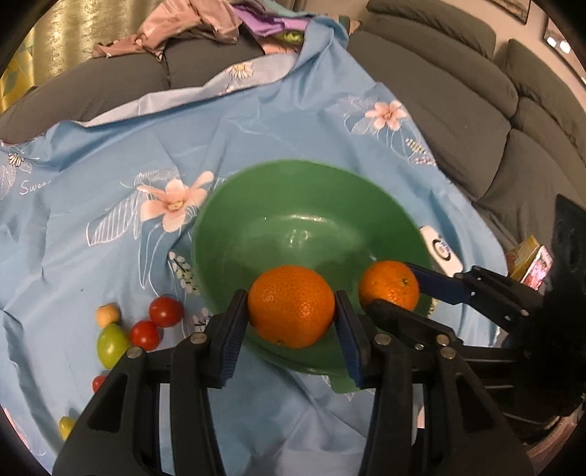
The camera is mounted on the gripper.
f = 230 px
Query: Of the spot at pixel (382, 169) and the spot at pixel (133, 208), which one is farther from the camera?
Result: The spot at pixel (382, 169)
Query: Could you estimate how far the spot at pixel (306, 64) is from the camera? Round it.
Result: 47 cm
Query: Which is closer to the camera if you compare the spot at pixel (138, 358) and the spot at pixel (336, 214)?
Result: The spot at pixel (138, 358)
Query: Is the spot at pixel (297, 364) in front of the spot at pixel (354, 104), as seen from the camera? Write 1 for yes and 0 for no.
Result: 1
